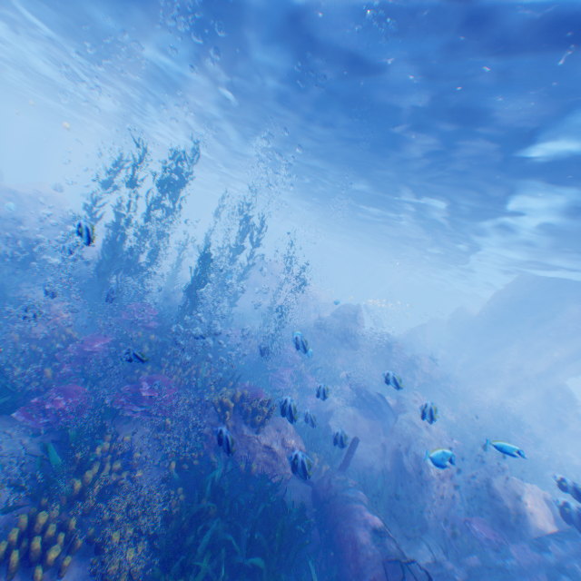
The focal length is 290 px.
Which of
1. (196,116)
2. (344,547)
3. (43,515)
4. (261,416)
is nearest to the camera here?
(43,515)

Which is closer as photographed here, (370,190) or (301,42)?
(301,42)

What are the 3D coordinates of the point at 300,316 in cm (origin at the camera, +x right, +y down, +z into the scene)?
(87, 237, 2662)

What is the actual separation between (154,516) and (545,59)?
1350 cm

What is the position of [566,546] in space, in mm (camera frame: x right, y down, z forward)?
(6464, 5976, 6793)

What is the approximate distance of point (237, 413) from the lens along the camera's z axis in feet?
28.0

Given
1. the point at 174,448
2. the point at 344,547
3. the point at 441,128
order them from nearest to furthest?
the point at 344,547 → the point at 174,448 → the point at 441,128

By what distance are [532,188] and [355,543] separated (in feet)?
49.9

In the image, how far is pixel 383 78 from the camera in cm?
999

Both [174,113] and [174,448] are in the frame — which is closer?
[174,448]

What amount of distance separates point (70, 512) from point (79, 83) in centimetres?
3026

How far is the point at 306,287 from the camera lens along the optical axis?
96.0 feet

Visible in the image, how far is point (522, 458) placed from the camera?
15328mm

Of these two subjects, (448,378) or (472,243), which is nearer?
(448,378)

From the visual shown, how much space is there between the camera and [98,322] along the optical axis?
10.5 metres

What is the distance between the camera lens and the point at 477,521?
823 centimetres

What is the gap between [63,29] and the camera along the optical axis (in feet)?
51.1

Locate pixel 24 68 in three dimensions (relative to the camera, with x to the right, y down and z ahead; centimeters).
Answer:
(-2320, -1933, 2530)

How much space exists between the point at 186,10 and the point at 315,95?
5.52 metres

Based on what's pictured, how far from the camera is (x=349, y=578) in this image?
5.22 meters

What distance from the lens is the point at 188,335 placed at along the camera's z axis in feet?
36.3

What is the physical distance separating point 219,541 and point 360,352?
15.3 metres

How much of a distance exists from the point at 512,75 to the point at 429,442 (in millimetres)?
11382
